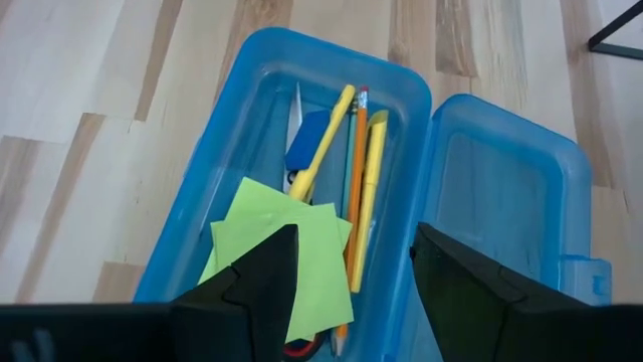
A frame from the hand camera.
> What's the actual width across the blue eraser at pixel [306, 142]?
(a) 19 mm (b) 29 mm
a
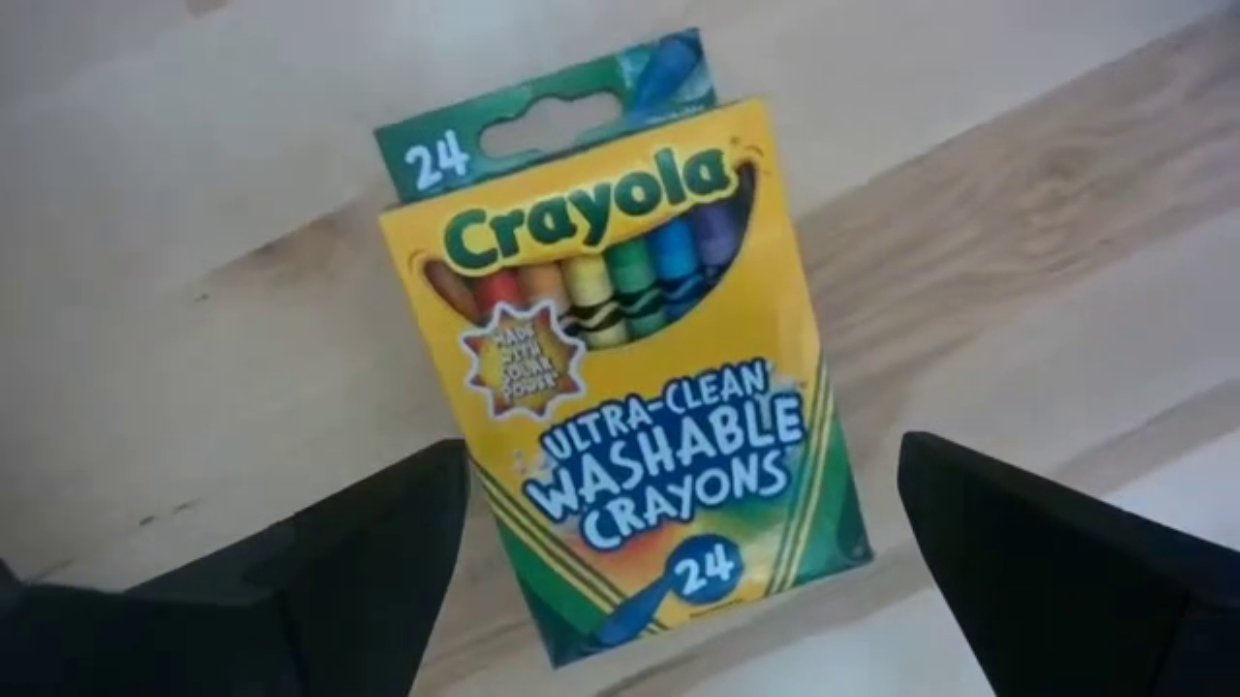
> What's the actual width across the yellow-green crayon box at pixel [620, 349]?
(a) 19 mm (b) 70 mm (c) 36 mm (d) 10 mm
b
